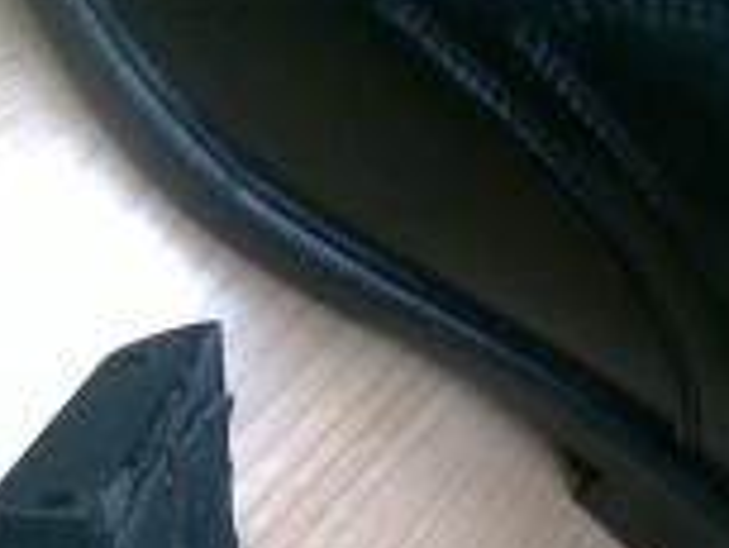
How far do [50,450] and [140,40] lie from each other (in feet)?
0.35

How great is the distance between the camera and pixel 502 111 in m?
0.14

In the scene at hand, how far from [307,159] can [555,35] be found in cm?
4.8

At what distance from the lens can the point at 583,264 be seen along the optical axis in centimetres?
14.1

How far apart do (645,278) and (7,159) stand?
0.347ft

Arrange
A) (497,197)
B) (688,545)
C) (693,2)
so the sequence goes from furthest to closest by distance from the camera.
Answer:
(688,545)
(497,197)
(693,2)

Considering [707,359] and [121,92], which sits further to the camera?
[121,92]

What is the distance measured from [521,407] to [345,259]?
38 millimetres

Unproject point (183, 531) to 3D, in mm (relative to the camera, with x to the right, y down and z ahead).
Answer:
(-15, 22, 87)

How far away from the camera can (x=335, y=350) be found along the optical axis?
180 mm

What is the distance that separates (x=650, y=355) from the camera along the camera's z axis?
144 millimetres

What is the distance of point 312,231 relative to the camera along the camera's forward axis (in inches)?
6.73

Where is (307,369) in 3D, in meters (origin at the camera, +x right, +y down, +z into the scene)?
(-0.010, 0.016, 0.177)

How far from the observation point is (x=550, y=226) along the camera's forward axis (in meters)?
0.14

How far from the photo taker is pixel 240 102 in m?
0.17

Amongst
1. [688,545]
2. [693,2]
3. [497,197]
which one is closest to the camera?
[693,2]

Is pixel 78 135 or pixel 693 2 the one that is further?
pixel 78 135

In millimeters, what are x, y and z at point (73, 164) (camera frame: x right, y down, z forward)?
(-48, -18, 180)

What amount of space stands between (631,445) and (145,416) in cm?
9.8

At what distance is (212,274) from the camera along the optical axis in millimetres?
179

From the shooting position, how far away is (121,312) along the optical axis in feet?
0.56

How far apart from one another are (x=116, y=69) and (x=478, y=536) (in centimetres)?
9.8
